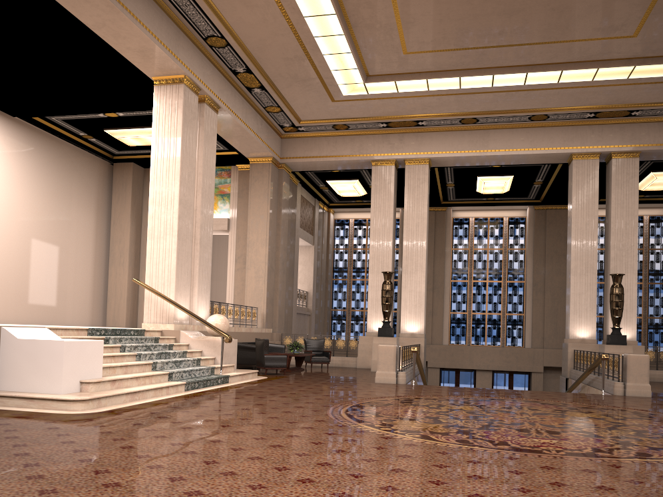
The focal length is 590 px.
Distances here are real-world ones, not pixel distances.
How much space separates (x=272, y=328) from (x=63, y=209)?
7.08 metres

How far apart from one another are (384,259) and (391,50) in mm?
6277

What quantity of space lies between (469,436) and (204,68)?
10580mm

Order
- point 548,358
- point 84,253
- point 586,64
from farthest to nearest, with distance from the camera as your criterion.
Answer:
point 548,358 → point 84,253 → point 586,64

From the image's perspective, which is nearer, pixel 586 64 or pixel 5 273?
pixel 586 64

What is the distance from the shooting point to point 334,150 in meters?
18.6

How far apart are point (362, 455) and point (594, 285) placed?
13.7m

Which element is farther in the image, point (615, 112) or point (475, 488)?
point (615, 112)

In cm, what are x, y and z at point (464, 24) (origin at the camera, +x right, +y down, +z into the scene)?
(273, -456, 1263)

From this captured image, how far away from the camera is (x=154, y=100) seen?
12964mm

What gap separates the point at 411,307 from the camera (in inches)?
688

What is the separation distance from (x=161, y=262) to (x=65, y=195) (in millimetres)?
6940

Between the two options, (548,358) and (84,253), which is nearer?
(84,253)

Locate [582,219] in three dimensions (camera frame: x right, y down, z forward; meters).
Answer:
(7.10, -0.79, 16.77)

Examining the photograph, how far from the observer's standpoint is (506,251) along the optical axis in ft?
79.5

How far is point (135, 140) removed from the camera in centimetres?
1708

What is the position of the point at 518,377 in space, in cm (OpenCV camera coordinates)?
(746, 512, 2292)

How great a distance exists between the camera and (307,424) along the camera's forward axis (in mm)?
6274

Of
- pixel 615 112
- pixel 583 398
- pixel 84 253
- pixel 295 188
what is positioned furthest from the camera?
pixel 295 188

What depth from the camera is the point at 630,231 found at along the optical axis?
54.0ft

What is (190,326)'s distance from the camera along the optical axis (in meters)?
12.8

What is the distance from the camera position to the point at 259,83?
15.3 m

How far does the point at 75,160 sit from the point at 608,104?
1523 centimetres
